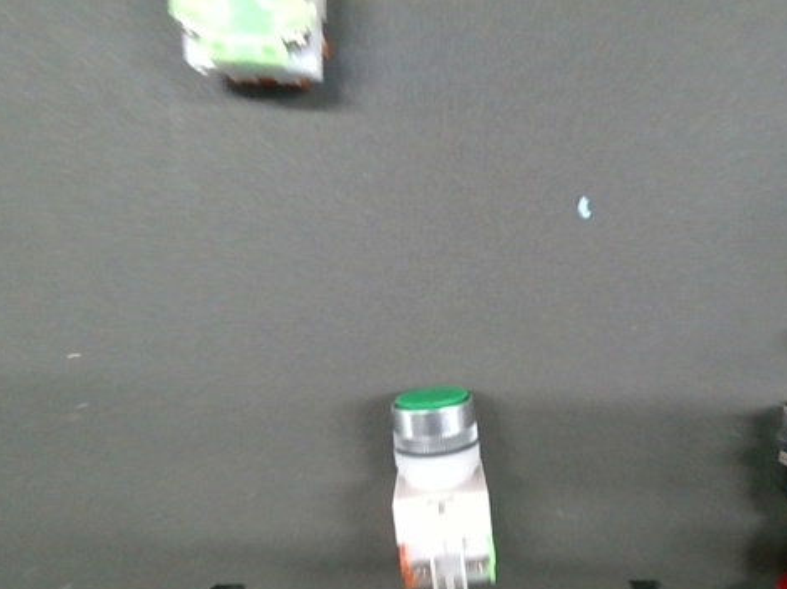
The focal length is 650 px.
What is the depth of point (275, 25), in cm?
17.7
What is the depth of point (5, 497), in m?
0.224
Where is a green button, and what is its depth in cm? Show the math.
Position in the image: (436, 397)
Edge pixels: (395, 401), (467, 396)
Apparent size = sqrt((467 - 395)^2 + (401 - 396)^2) = 72 px
Physical size ≈ 2.3 cm
Depth = focal length * physical size / apparent size = 650 * 2.3 / 72 = 20.8 cm
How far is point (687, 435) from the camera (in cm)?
23.8
